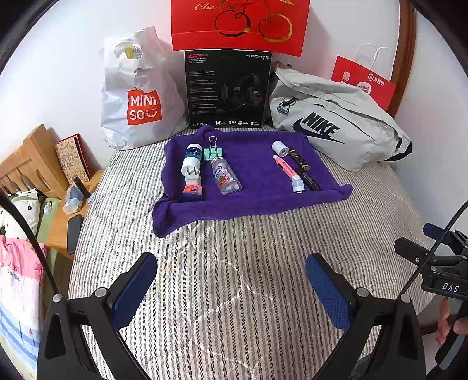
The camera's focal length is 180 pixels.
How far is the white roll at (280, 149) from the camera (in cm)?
43.0
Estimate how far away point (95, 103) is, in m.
0.419
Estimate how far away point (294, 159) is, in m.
0.400
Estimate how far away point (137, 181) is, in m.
0.361
